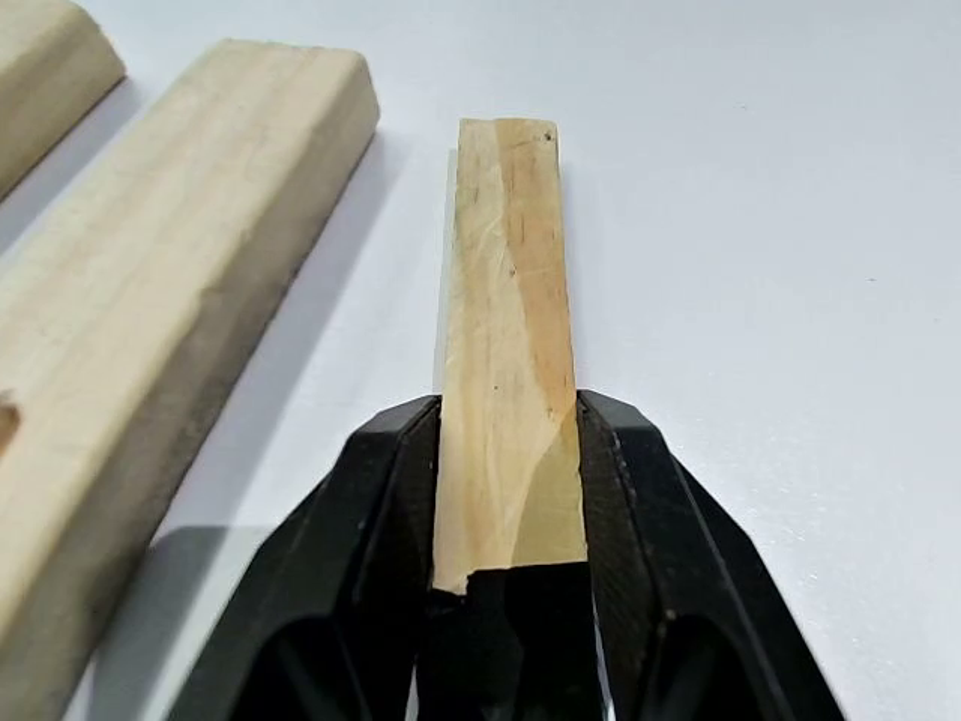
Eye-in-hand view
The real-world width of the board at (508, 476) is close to 2.8 centimetres.
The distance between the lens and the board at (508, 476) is 8.8 centimetres.
